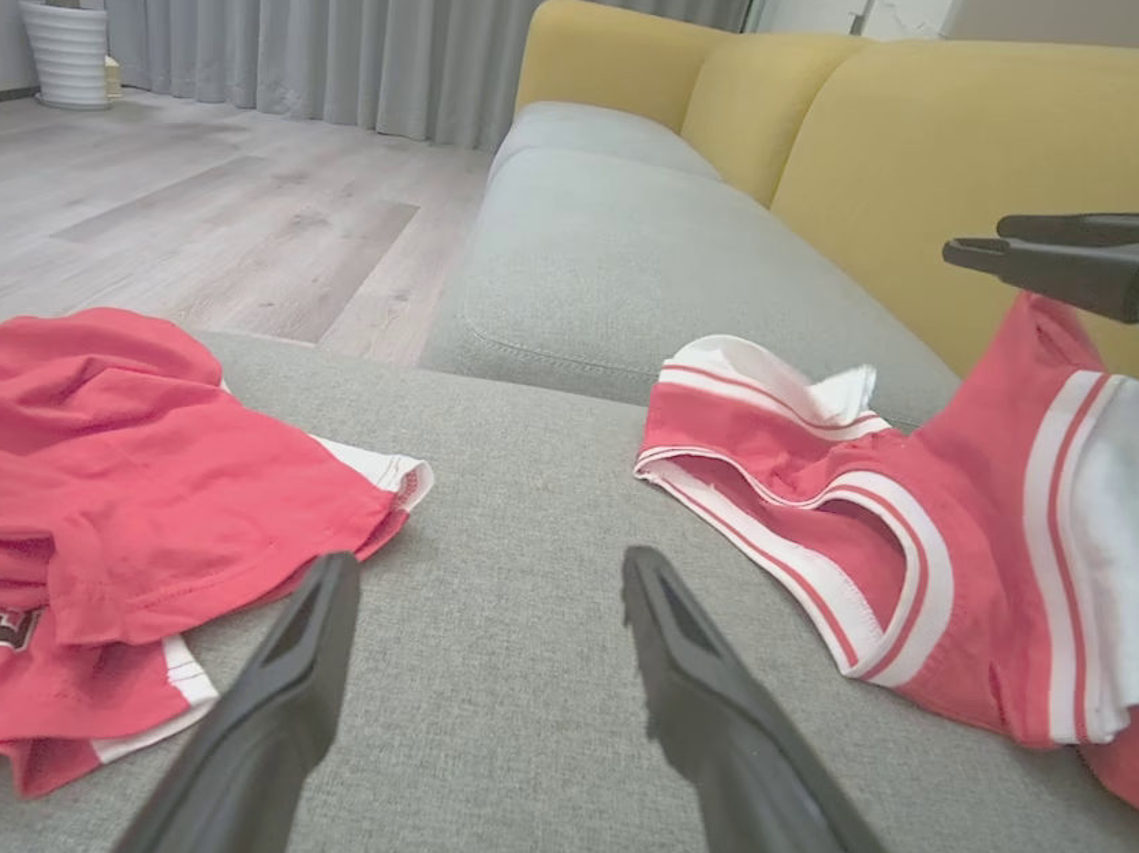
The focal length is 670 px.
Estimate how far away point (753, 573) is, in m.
0.289
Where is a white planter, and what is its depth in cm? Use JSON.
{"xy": [64, 30], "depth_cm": 254.3}
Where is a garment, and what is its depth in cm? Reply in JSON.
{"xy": [40, 505], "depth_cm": 21.9}
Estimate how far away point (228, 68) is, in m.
3.241
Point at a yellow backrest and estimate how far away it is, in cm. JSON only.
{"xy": [962, 133], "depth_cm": 84.0}
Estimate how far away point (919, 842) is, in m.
0.200
